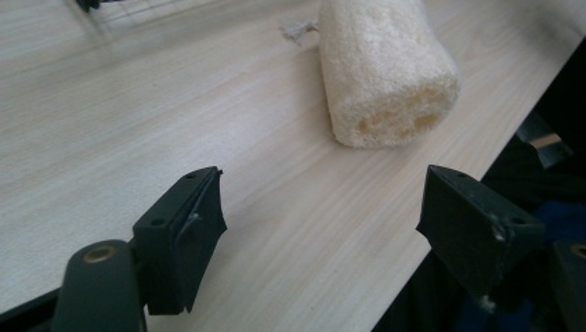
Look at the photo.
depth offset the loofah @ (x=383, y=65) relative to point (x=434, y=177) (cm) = 4.1
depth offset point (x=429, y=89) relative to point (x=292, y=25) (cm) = -6.9
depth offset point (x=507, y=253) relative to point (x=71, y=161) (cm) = -5.9
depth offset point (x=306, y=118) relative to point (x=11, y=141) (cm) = 5.6
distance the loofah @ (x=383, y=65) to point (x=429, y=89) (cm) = 2.3
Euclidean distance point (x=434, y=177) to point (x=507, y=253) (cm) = 2.9
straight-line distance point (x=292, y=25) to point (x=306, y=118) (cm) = 7.0
